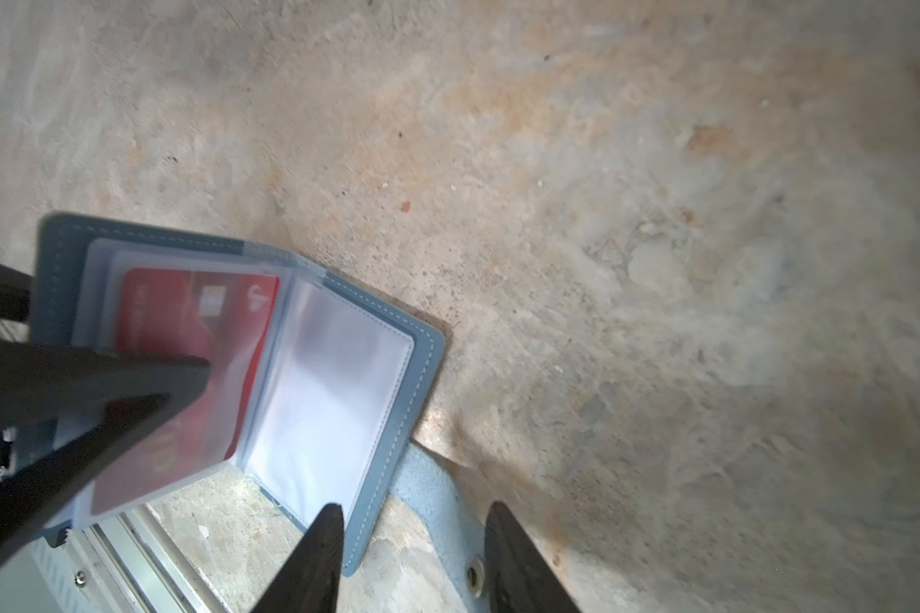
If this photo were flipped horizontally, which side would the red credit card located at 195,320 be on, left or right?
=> right
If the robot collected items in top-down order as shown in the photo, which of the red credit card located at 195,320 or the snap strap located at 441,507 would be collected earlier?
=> the red credit card
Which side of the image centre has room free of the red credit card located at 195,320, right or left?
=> right
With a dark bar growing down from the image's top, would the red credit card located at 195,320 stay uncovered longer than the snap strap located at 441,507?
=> no
